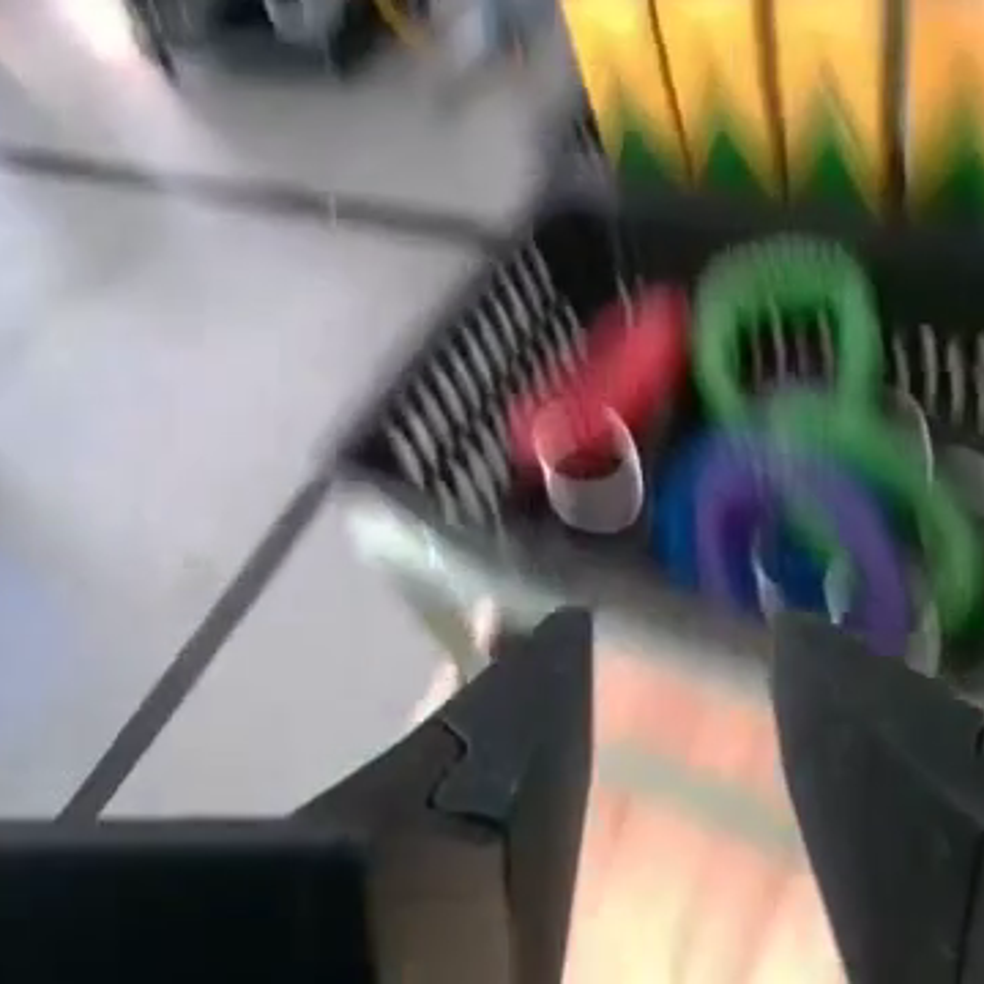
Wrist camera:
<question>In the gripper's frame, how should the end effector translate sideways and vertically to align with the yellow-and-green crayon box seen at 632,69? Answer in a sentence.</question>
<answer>Aligning the claw with the yellow-and-green crayon box seen at 632,69 in the gripper's own frame takes 0.4 cm left and 8.2 cm up.</answer>
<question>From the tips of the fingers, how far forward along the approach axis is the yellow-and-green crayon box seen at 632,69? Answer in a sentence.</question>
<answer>Measured along the approach axis, the fingertips are short of the yellow-and-green crayon box seen at 632,69 by 15.9 cm.</answer>
